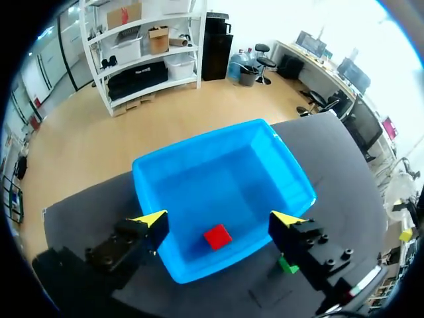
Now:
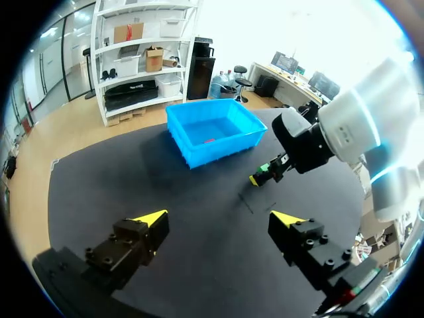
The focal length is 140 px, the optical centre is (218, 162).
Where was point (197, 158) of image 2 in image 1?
[194, 265]
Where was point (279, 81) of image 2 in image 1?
[304, 63]
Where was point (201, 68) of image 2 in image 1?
[217, 46]
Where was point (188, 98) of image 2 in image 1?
[203, 80]
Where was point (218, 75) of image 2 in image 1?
[237, 53]
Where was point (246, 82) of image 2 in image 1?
[269, 62]
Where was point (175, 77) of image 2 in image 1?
[187, 58]
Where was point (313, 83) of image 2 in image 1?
[342, 70]
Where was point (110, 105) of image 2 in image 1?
[114, 95]
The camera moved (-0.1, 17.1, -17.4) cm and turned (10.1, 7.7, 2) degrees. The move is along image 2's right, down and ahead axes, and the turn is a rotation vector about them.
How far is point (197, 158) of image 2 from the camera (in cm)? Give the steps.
Match in image 1: (194, 265)
Lens distortion: too large to triangulate
Estimated depth ~ 29.0 cm
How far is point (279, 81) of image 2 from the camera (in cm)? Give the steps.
Match in image 1: (304, 63)
Lens distortion: too large to triangulate
Estimated depth ~ 248.5 cm
